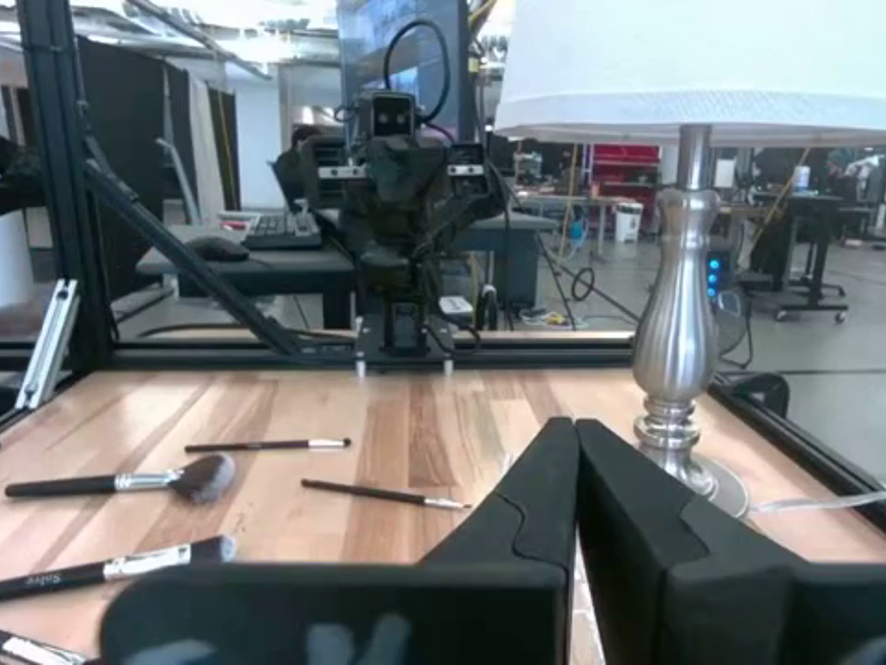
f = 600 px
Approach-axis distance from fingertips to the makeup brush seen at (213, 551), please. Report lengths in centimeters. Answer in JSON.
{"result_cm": 21.5}
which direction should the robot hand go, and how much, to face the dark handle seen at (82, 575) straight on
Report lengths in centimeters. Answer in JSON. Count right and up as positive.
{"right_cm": -26.9, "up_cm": -20.2}
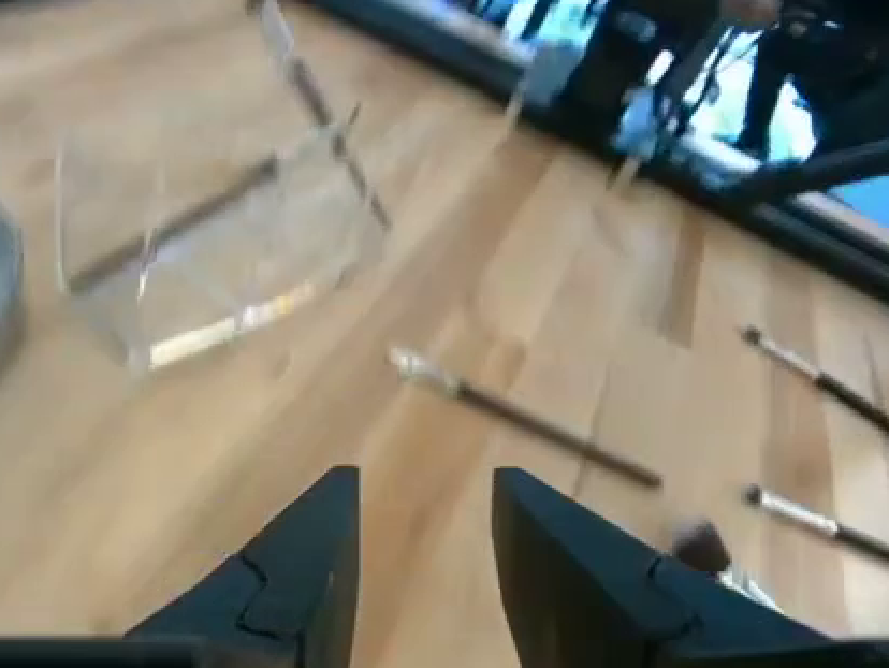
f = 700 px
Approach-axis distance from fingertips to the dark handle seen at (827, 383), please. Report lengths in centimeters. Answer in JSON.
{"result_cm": 31.3}
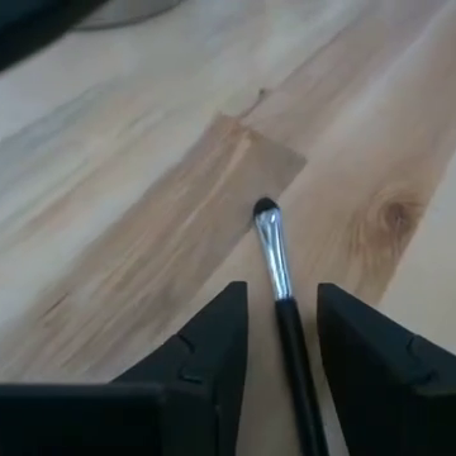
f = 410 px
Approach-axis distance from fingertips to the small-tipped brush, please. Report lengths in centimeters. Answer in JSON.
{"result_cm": 2.9}
